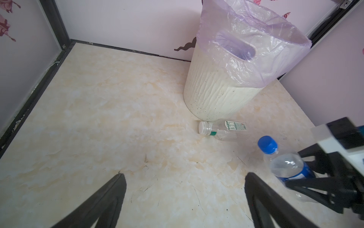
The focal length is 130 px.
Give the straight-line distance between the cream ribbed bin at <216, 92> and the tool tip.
28.5 cm
